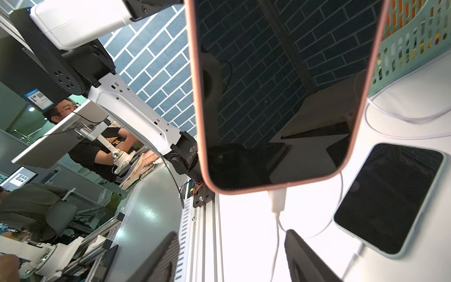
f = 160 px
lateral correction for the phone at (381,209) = Right
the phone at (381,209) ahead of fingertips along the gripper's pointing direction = 9 centimetres
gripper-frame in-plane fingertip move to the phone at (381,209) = Right 20 centimetres, then down 7 centimetres
